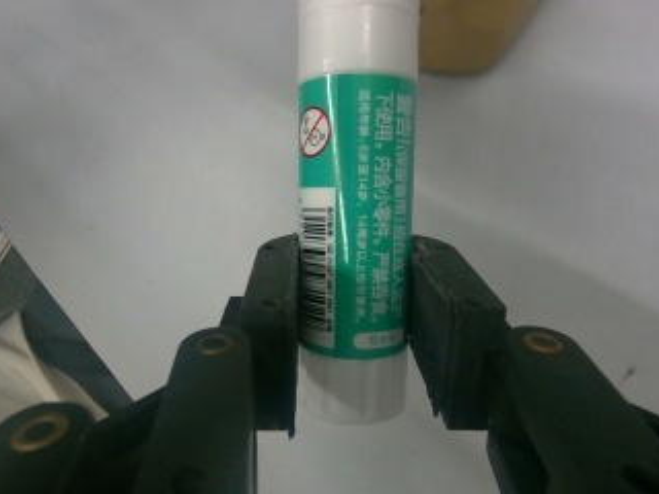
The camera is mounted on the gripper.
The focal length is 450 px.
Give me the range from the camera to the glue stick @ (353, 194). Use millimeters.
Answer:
78 mm
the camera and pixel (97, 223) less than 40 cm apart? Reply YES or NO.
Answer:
YES
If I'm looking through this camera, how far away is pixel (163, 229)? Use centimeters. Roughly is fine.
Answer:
20 cm
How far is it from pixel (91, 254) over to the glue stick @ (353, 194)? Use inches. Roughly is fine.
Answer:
7 in
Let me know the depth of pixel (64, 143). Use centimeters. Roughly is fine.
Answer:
24 cm
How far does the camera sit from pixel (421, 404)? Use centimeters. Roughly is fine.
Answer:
14 cm
